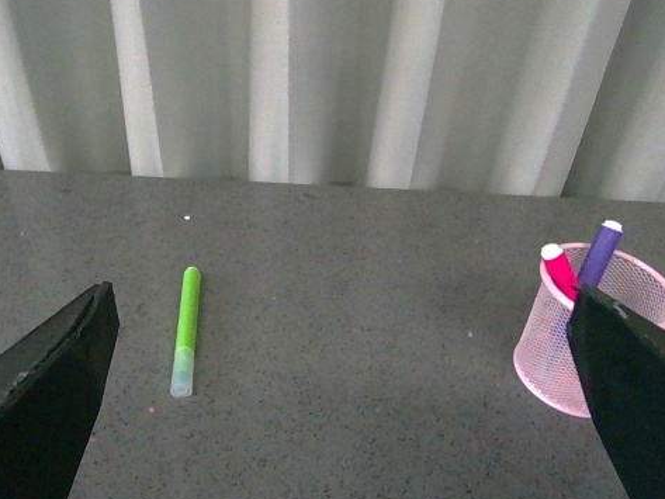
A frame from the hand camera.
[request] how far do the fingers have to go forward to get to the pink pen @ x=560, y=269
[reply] Measured along the approach axis, the fingertips are short of the pink pen @ x=560, y=269 by 24.1 centimetres.
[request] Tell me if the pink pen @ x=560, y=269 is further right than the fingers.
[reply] Yes
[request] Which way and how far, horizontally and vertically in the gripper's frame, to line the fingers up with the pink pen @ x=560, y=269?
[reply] To center the pink pen @ x=560, y=269 on the tool axis, the gripper moves 18.8 centimetres right and 18.1 centimetres down.
